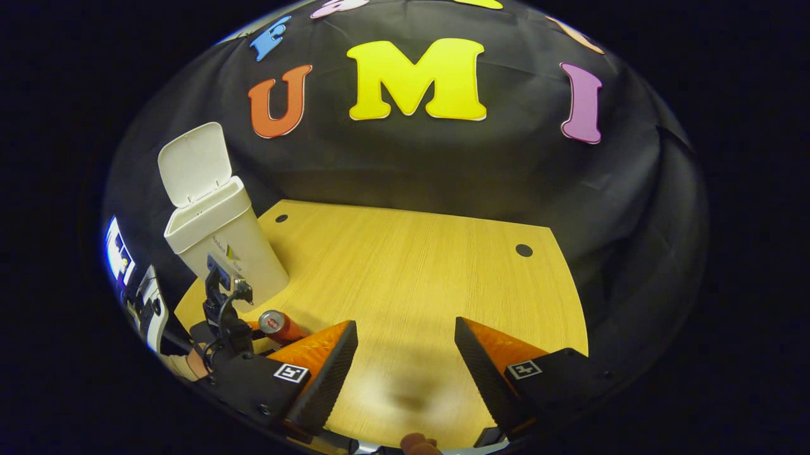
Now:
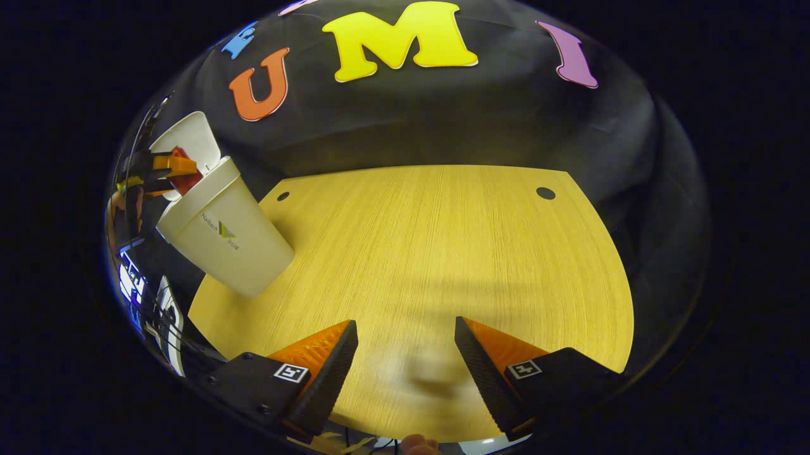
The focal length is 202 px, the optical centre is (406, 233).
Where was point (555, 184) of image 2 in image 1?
[535, 241]
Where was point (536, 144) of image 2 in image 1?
[525, 201]
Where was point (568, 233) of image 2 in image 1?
[538, 287]
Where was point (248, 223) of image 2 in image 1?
[252, 247]
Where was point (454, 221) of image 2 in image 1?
[436, 270]
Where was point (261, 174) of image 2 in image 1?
[263, 189]
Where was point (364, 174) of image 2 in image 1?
[361, 211]
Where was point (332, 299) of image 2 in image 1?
[322, 327]
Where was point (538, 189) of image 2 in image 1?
[517, 246]
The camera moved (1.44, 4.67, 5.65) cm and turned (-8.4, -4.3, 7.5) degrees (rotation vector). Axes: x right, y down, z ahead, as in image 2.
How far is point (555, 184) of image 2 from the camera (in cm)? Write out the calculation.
In image 1: (535, 241)
Lens distortion: too large to triangulate
Estimated depth ≈ 44.7 cm
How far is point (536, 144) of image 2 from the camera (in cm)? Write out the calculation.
In image 1: (525, 201)
Lens distortion: too large to triangulate
Estimated depth ≈ 42.8 cm
